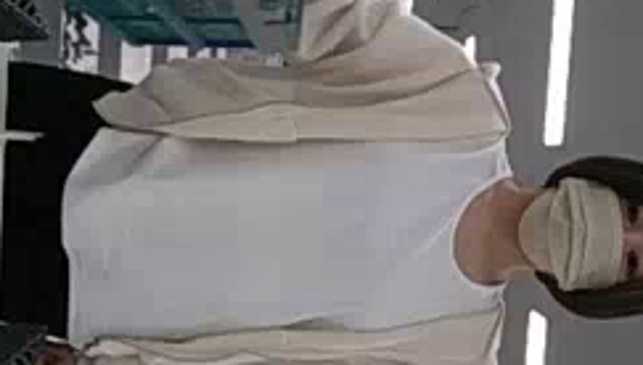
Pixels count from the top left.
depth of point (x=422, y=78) 29.1 inches
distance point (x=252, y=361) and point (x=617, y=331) 115.4 inches
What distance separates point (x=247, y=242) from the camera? 27.6 inches
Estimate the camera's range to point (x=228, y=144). 27.5 inches
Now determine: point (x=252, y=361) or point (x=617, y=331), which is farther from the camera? Point (x=617, y=331)
